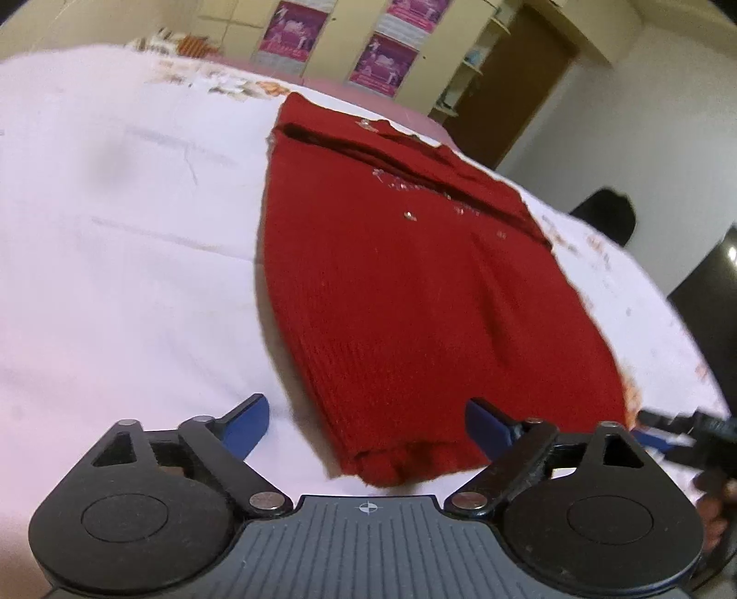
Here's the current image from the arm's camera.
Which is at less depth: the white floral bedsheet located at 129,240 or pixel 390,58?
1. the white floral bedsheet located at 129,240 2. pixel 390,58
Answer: 1.
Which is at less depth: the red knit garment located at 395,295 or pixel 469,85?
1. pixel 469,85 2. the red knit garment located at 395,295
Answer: 2.
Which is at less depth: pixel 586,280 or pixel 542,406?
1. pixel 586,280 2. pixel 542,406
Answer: 2.
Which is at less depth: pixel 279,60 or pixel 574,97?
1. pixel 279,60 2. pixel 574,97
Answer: 1.
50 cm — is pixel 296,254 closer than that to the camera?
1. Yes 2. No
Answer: 1.
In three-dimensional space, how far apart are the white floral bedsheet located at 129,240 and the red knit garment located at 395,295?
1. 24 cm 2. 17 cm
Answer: 2.
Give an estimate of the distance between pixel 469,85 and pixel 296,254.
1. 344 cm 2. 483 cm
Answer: 1.
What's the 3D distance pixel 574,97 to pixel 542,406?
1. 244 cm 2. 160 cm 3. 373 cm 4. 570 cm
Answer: 3.
